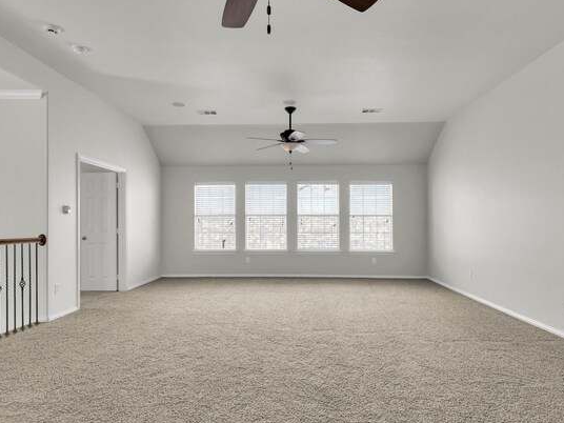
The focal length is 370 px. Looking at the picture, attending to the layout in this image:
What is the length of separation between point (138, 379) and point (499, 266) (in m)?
4.71

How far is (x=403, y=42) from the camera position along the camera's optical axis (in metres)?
3.87

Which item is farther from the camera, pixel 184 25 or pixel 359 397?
pixel 184 25

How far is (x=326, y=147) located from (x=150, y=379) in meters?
6.11

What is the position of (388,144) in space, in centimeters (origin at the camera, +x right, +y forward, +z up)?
(223, 771, 139)

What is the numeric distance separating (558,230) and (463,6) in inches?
98.0

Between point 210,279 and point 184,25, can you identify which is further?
point 210,279

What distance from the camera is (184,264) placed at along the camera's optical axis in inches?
332

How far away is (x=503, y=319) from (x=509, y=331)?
0.60 m

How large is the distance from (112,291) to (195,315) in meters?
2.45

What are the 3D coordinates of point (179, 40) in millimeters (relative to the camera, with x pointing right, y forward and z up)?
(-1046, 3821, 1741)

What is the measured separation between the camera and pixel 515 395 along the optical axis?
2.39 meters

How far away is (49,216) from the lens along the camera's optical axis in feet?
14.5

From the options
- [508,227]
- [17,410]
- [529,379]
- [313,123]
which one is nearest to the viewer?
[17,410]

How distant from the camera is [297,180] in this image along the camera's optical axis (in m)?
8.50

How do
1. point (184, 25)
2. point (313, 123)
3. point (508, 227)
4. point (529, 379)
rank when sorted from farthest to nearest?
point (313, 123) → point (508, 227) → point (184, 25) → point (529, 379)

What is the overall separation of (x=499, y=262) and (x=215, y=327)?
391 centimetres

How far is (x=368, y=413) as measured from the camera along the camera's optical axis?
216cm

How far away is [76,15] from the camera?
338 centimetres

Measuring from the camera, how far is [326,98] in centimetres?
560

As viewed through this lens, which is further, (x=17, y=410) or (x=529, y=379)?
(x=529, y=379)

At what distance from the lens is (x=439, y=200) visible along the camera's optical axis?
736cm

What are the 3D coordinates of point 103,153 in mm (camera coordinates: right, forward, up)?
(-2741, 5703, 893)
